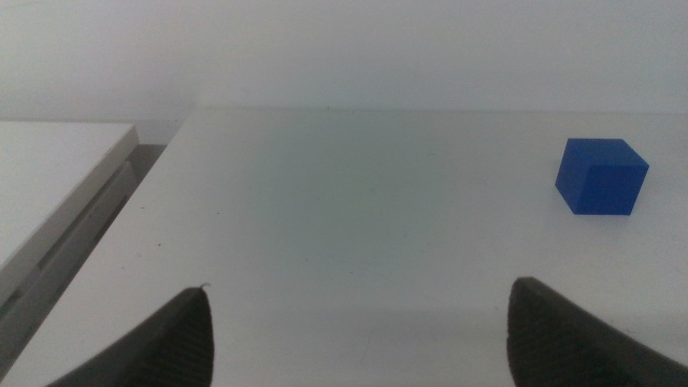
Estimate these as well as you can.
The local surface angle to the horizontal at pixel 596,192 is 86 deg.
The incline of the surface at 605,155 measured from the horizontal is 1 deg.
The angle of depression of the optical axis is 33 deg.
